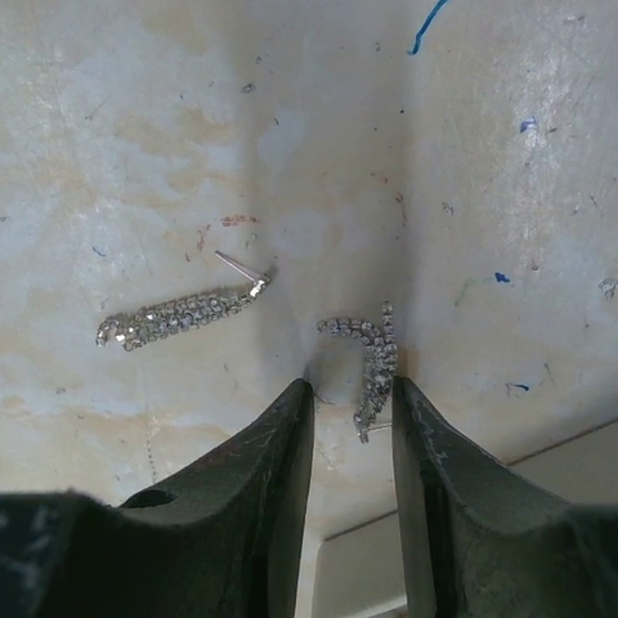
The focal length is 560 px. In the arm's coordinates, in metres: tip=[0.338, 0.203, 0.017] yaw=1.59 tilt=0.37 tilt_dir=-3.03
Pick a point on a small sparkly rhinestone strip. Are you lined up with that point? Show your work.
Small sparkly rhinestone strip: pixel (341, 327)
Spot straight below the gripper: (352, 386)
Error right in the picture ~ -0.003 m
Error up in the picture ~ 0.019 m
Picture right, in the arm's axes = (cos(yaw), sin(yaw)) = (cos(1.59), sin(1.59)) = (-0.019, 1.000)
Picture up, in the arm's axes = (-sin(yaw), cos(yaw)) = (-1.000, -0.019)
Move = error right * picture right + error up * picture up = -0.003 * (-0.019, 1.000) + 0.019 * (-1.000, -0.019) = (-0.019, -0.003) m
New position = tip + move = (0.338, 0.203) + (-0.019, -0.003) = (0.319, 0.200) m
Length of the move = sqrt((-0.019)**2 + (-0.003)**2) = 0.019 m
Lined up (within 0.02 m)? 0.019 < 0.02, so yes
